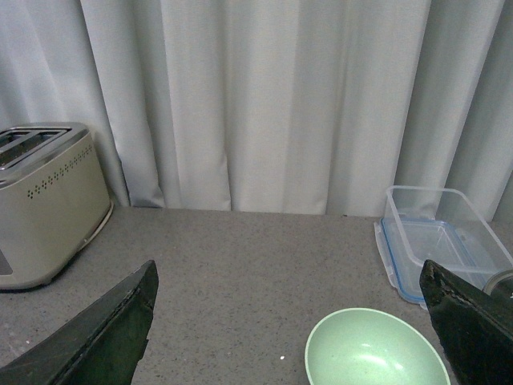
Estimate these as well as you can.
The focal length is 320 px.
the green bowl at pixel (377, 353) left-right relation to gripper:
right
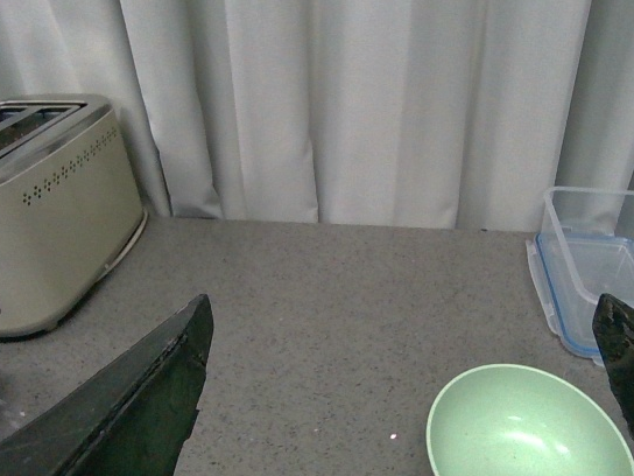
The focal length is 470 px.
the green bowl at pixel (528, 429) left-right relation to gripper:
right
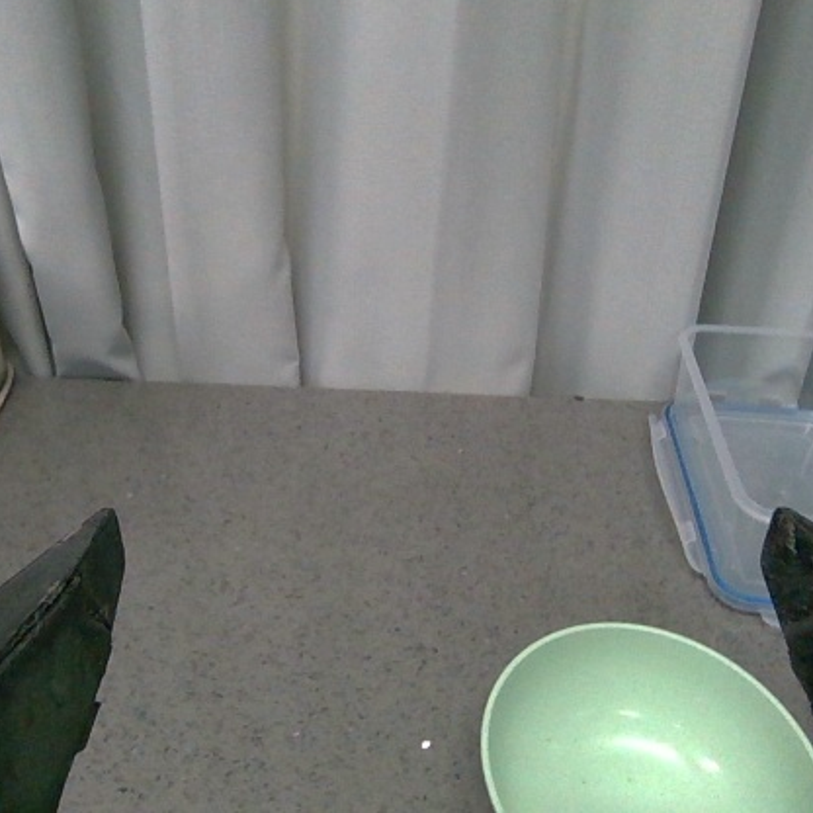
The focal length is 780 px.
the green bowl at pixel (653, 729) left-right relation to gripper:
right
